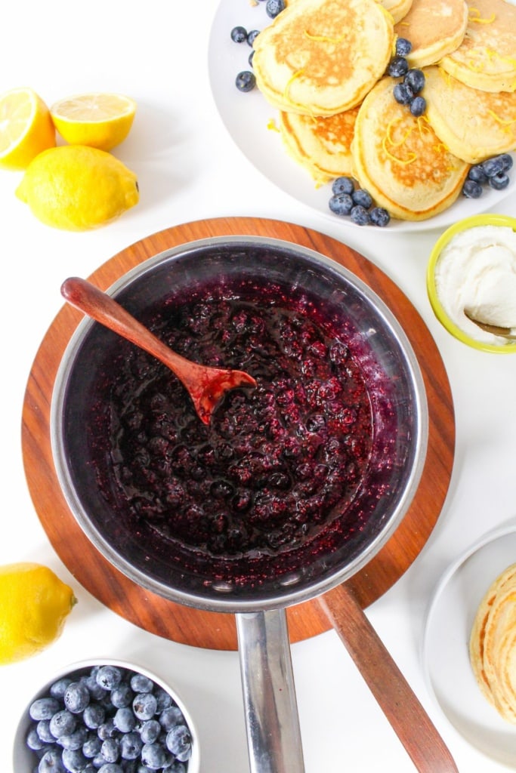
Between the halved lemon at [94, 119] and the spoon in jam at [140, 335], the distance is 0.170 m.
The camera sees the round wooden board at a depth of 0.653 m.
The surface at [24, 401] and the whole lemon at [78, 187] are 0.148 m apart.
The spoon in jam at [140, 335] sits 0.580 m from the camera.
The halved lemon at [94, 119] sits 0.653 m from the camera.
The z-distance from the camera to the golden pancake at [402, 158] is 0.656 m.
